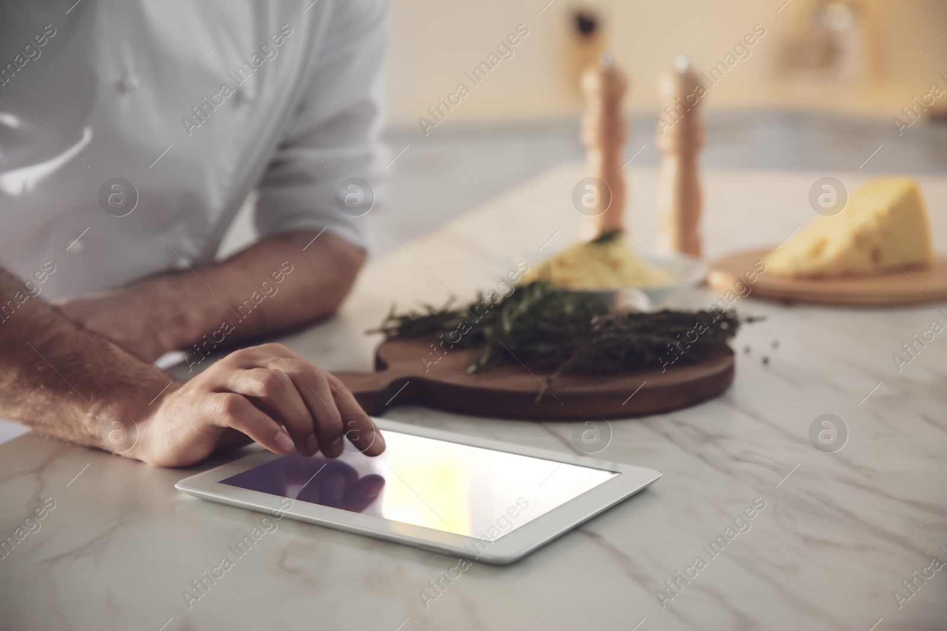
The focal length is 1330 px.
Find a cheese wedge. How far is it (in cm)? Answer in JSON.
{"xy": [862, 235], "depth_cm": 128.4}
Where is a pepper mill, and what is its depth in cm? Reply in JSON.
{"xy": [679, 162], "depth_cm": 139.4}
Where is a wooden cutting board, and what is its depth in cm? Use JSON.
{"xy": [528, 384], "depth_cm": 98.7}
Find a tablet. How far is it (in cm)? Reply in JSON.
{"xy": [429, 490], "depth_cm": 84.8}
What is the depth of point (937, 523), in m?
0.818
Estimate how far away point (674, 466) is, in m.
0.898
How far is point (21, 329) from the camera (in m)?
0.966
